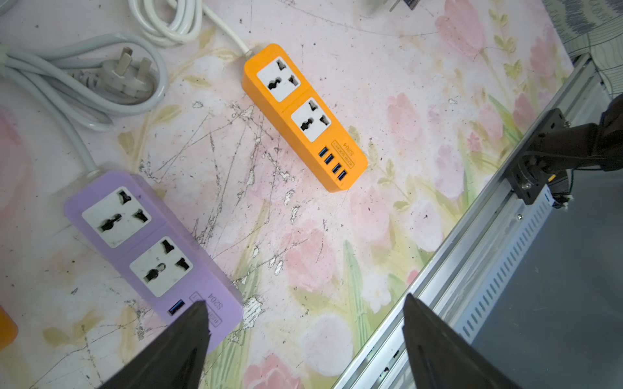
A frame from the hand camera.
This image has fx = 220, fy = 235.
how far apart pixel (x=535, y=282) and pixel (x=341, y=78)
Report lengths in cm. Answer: Best guess: 44.5 cm.
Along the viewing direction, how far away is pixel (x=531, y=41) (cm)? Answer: The camera is 41.9 cm from pixel (x=531, y=41).
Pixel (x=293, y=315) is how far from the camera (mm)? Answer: 238 mm.
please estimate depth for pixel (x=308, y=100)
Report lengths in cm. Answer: Around 23.0 cm.
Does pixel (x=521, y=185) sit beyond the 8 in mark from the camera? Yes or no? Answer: Yes.
